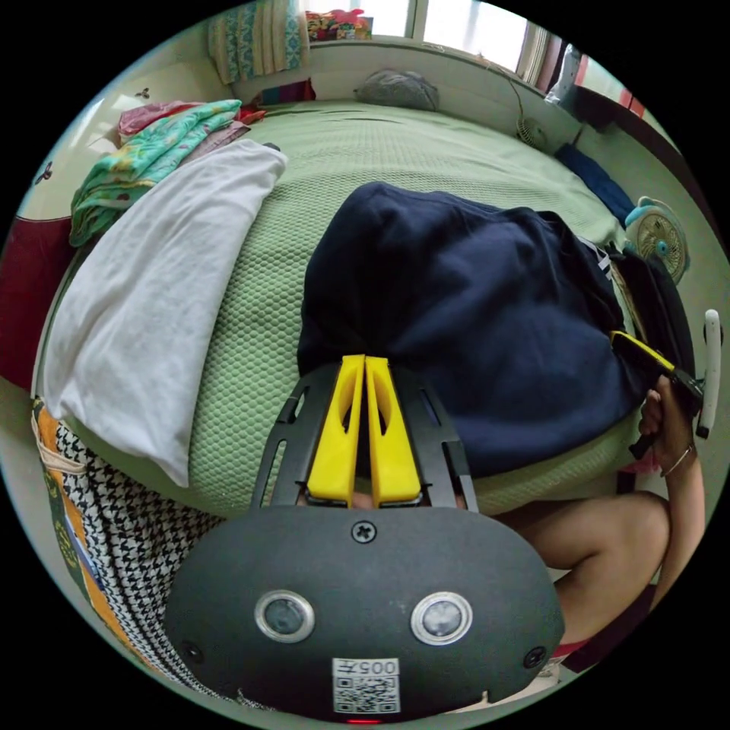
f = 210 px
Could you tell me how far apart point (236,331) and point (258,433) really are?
Taking depth into account, point (236,331) and point (258,433) are 9.3 centimetres apart.
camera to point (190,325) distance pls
The z-distance from the camera to point (190,325) is 14.1 centimetres.
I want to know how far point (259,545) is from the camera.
Point (259,545) appears at a camera distance of 4.1 centimetres.
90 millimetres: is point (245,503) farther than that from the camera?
Yes.
